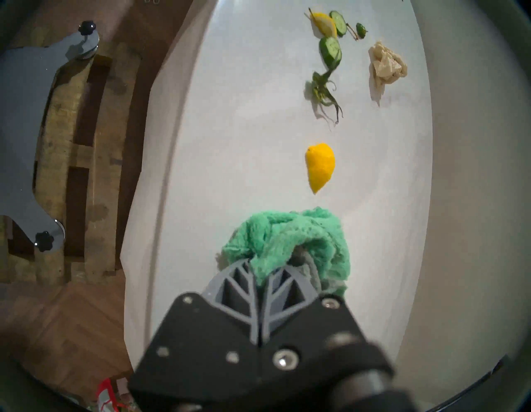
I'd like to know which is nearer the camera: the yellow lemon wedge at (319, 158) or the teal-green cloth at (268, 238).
teal-green cloth

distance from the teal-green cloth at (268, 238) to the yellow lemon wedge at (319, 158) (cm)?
8.1

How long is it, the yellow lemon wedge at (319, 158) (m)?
0.033

